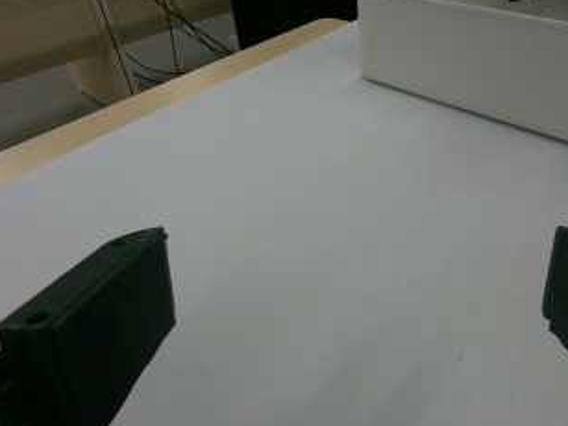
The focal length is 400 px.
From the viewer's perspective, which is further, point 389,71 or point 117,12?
point 117,12

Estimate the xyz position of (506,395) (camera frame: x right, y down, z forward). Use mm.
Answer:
(105, 86, 179)

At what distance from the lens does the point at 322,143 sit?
35.4 centimetres

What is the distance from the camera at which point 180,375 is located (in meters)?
0.204

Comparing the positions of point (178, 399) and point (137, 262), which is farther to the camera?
point (178, 399)

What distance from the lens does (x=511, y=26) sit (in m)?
0.294

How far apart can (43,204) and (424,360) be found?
0.288 m

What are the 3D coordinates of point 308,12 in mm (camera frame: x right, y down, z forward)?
(82, -665, 1318)

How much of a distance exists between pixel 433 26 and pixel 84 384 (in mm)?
369

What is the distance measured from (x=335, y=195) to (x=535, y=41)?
194mm

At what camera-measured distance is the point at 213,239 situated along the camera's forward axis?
0.274m

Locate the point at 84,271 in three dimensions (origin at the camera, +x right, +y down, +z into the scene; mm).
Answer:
(-35, 10, 75)

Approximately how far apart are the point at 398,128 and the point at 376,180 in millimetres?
84

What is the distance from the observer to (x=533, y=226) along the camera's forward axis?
25.7cm

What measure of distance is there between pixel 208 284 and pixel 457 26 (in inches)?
11.33

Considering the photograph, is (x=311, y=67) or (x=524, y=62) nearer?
(x=524, y=62)

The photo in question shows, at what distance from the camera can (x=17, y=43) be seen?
1402 millimetres

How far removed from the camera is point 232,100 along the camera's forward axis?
428 mm

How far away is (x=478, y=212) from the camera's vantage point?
0.273m

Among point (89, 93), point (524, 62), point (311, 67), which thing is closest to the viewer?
point (524, 62)

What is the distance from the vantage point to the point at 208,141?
1.211 ft

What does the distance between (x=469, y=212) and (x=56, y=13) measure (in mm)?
1613

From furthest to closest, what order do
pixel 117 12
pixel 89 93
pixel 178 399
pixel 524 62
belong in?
pixel 89 93, pixel 117 12, pixel 524 62, pixel 178 399
